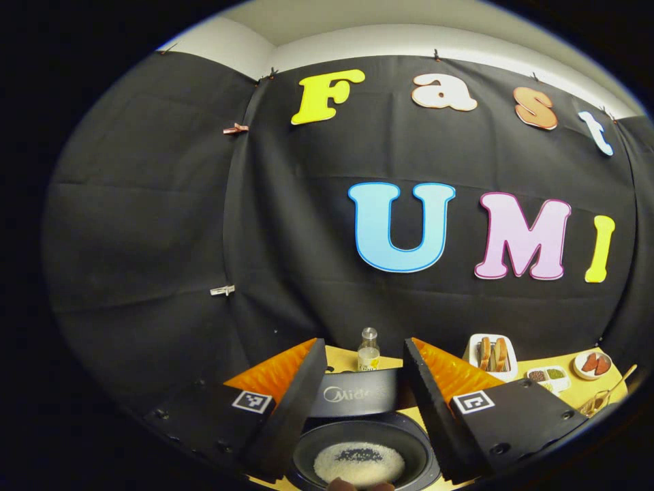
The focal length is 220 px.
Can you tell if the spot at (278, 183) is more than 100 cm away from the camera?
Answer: no
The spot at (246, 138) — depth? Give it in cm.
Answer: roughly 83.3 cm
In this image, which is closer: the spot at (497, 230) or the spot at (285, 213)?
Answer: the spot at (497, 230)
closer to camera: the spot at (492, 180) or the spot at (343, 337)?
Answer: the spot at (492, 180)
